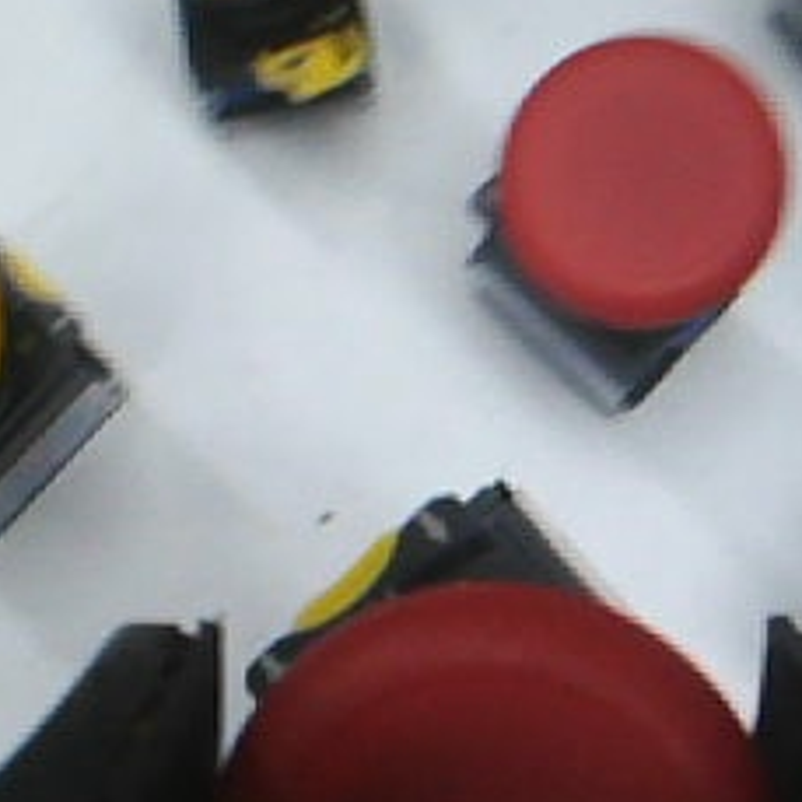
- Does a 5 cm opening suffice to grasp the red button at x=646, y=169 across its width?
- yes
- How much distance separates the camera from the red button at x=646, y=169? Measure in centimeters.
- approx. 21.9 cm
